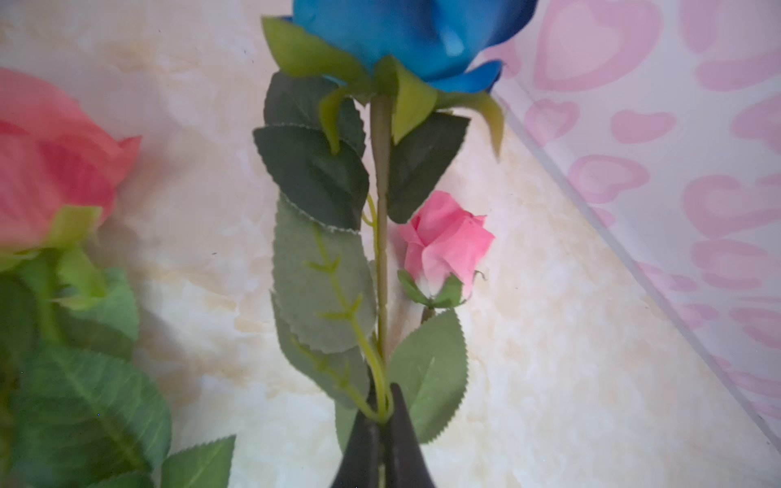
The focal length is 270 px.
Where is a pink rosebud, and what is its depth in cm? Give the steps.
Position in the image: (446, 236)
Endpoints: (419, 285), (467, 211)
Size in the image = √((467 - 419)² + (285 - 211)²) = 88 px
Actual size ≈ 4.7 cm
Depth = focal length · actual size / size in the image = 270 · 4.7 / 88 = 14.4 cm
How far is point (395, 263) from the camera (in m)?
0.177
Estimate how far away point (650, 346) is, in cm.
28.5
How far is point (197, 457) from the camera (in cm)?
10.2
